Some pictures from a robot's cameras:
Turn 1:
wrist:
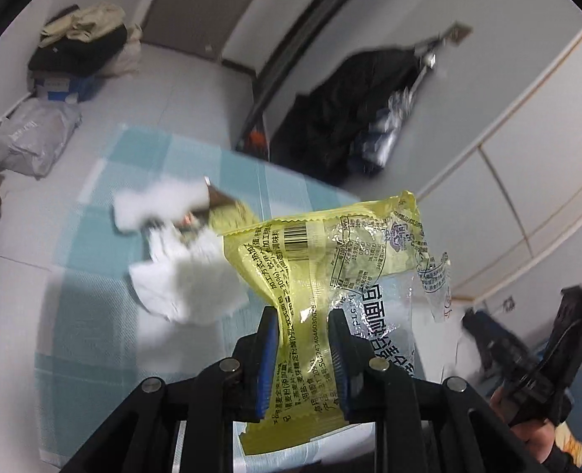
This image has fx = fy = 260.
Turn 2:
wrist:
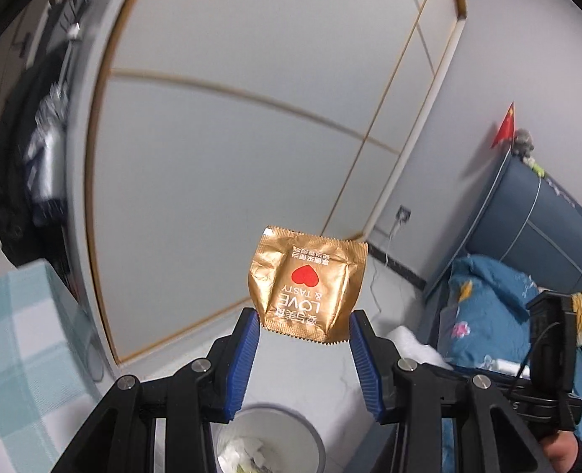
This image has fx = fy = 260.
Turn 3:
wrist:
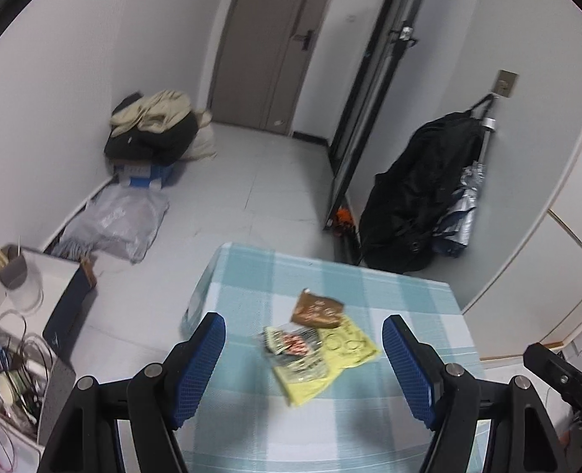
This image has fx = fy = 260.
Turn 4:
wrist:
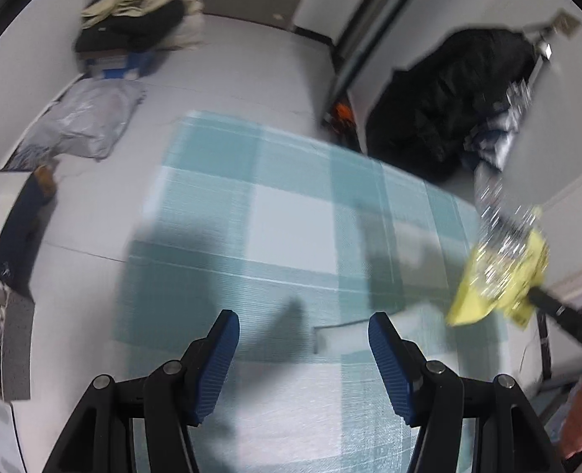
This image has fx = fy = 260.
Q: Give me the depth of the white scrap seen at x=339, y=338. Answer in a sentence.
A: From where the picture was taken, the white scrap seen at x=339, y=338 is about 170 mm away.
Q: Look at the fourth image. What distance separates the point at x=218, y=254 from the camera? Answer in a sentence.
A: The point at x=218, y=254 lies at roughly 169 mm from the camera.
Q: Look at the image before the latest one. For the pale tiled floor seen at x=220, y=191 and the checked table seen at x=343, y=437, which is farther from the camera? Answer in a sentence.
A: Given the pale tiled floor seen at x=220, y=191 and the checked table seen at x=343, y=437, the farther one from the lens is the pale tiled floor.
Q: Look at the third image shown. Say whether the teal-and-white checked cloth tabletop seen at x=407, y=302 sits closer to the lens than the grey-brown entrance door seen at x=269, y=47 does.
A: yes
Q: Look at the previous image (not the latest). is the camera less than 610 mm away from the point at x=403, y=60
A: no
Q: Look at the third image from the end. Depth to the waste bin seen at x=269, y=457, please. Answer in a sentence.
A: In camera coordinates, the waste bin seen at x=269, y=457 has a depth of 427 mm.
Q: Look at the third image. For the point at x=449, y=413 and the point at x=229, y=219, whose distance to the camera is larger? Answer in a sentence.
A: Measured from the camera, the farther of the point at x=449, y=413 and the point at x=229, y=219 is the point at x=229, y=219.
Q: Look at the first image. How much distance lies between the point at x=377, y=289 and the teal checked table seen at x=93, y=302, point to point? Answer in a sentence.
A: Measured in 3D, the distance from the point at x=377, y=289 to the teal checked table seen at x=93, y=302 is 222 mm.
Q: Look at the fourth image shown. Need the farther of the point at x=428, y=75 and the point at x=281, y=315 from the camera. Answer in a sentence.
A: From the camera's viewpoint, the farther of the point at x=428, y=75 and the point at x=281, y=315 is the point at x=428, y=75.
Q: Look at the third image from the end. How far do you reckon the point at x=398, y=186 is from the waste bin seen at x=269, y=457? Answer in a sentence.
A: From the point at x=398, y=186 to the waste bin seen at x=269, y=457 it is 1478 mm.
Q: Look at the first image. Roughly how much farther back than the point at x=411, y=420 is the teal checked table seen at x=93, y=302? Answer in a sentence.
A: Depth-wise, the teal checked table seen at x=93, y=302 exceeds the point at x=411, y=420 by 122 mm.
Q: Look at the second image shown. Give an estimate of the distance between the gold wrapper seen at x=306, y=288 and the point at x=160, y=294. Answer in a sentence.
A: The estimated distance from the point at x=160, y=294 to the gold wrapper seen at x=306, y=288 is 437 mm.
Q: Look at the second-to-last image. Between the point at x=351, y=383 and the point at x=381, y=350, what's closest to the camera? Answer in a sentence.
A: Comparing the point at x=351, y=383 with the point at x=381, y=350, the nearer to the camera is the point at x=351, y=383.
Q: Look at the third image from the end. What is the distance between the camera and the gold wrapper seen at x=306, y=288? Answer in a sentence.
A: The distance from the camera to the gold wrapper seen at x=306, y=288 is 115 mm.
